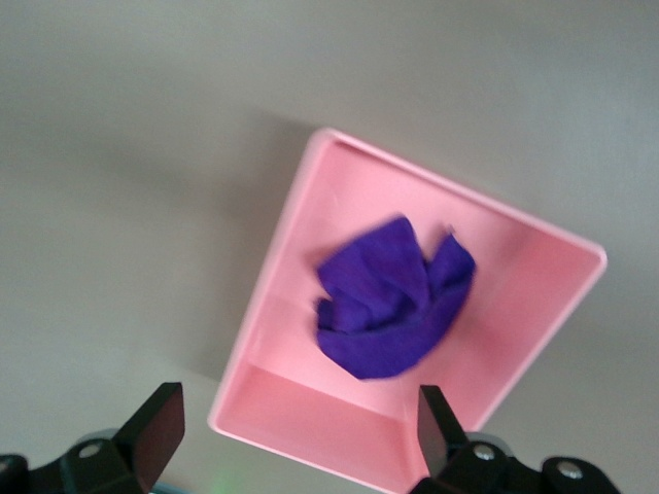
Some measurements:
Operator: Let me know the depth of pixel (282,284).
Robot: Pixel (282,284) has a depth from the camera of 45.2 centimeters.
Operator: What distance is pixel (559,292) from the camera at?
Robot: The camera sees pixel (559,292) at a depth of 34.5 centimeters.
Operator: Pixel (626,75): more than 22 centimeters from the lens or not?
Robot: yep
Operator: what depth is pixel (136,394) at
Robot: The range from the camera to pixel (136,394) is 53.3 centimeters.
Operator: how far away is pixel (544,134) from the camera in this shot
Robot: In camera coordinates, pixel (544,134) has a depth of 37.2 centimeters.
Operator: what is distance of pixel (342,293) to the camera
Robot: The estimated depth of pixel (342,293) from the camera is 41.7 centimeters.
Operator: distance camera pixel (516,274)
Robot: Measured from the camera, pixel (516,274) is 41.6 centimeters away.
